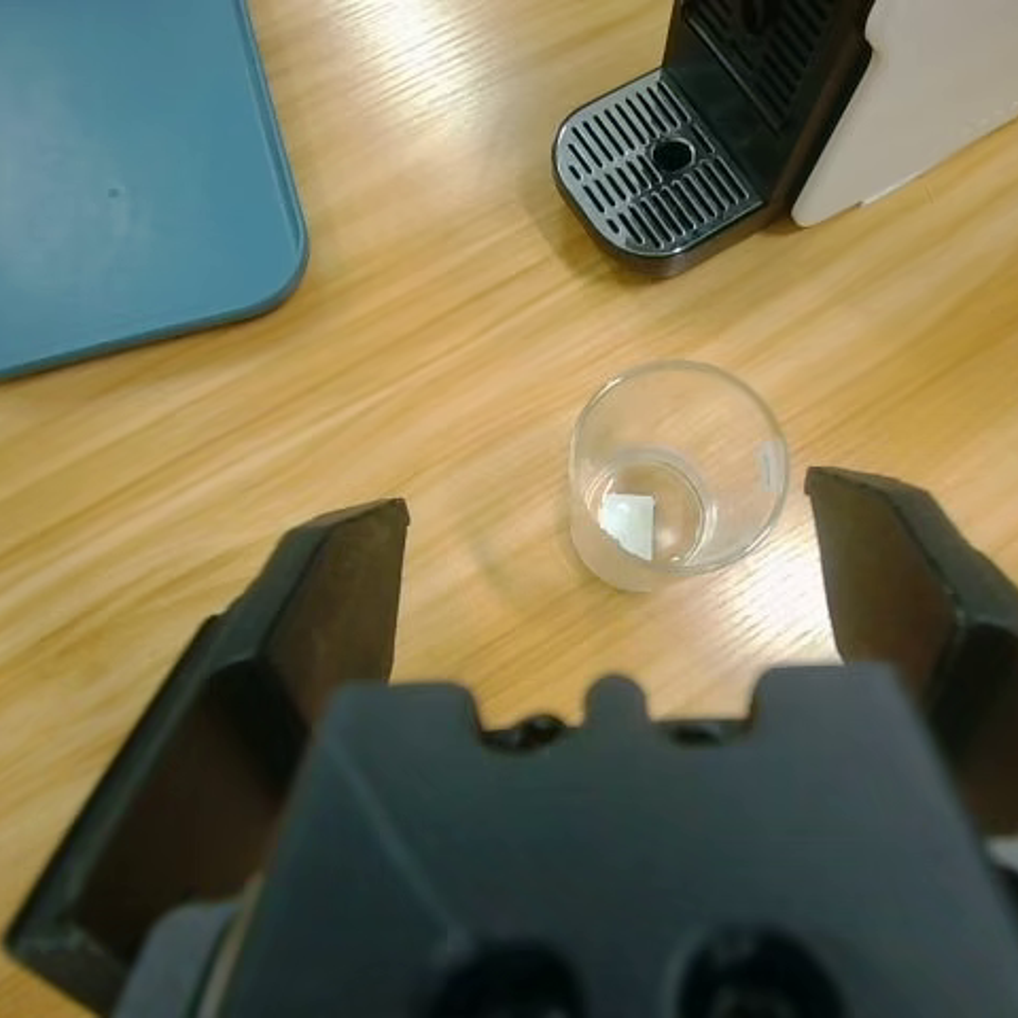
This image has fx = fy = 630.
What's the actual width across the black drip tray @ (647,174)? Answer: From the image, the width of the black drip tray @ (647,174) is estimated at 0.072 m.
